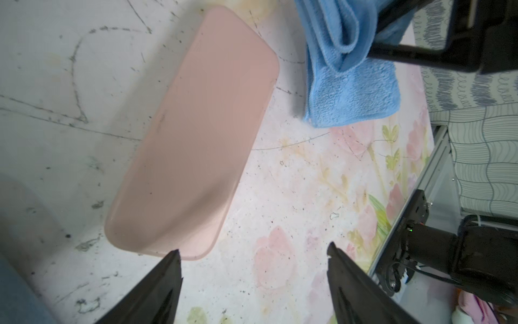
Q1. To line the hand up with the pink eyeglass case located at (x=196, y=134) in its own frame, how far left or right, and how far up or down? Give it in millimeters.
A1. You'd move 40mm to the left and 47mm up.

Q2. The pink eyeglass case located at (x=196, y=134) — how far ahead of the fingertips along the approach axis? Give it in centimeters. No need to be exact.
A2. Something like 5cm.

